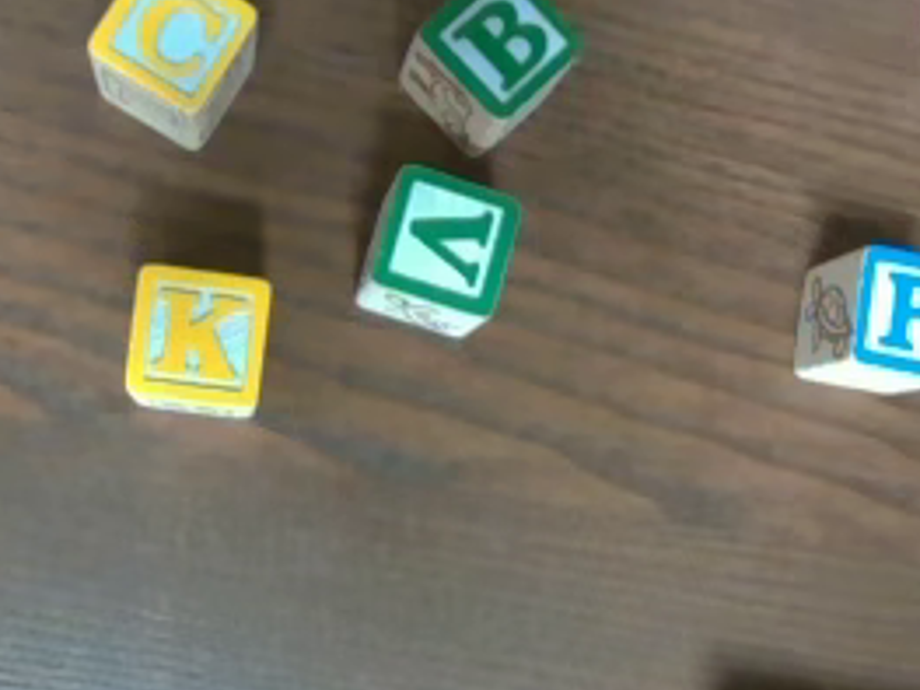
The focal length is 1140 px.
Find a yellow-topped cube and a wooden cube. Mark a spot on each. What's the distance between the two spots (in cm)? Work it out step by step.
Yellow-topped cube: at (201, 309), depth ≈ 25.8 cm
Wooden cube: at (498, 47), depth ≈ 27.0 cm
Gap across the image ≈ 9.4 cm
Depth gap = 27.0 − 25.8 = 1.2 cm
Straight-line distance = √(gap across the image² + depth gap²) = √(9.4² + 1.2²) = 9.5 cm
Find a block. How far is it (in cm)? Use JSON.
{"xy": [173, 47], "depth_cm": 26.1}
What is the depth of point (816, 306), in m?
0.297
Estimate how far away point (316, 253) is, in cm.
29.2
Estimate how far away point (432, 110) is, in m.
0.291
